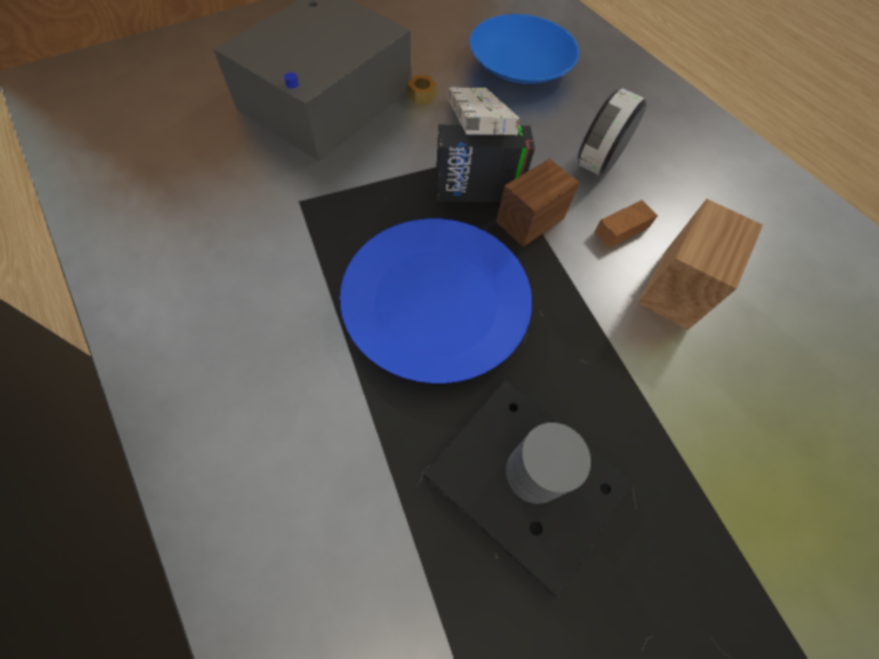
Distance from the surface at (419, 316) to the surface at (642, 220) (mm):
256
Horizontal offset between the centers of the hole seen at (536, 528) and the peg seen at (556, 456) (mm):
40
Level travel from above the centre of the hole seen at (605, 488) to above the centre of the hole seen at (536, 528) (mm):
64
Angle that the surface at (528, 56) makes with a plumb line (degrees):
90
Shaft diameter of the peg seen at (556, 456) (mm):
46
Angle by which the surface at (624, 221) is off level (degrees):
1
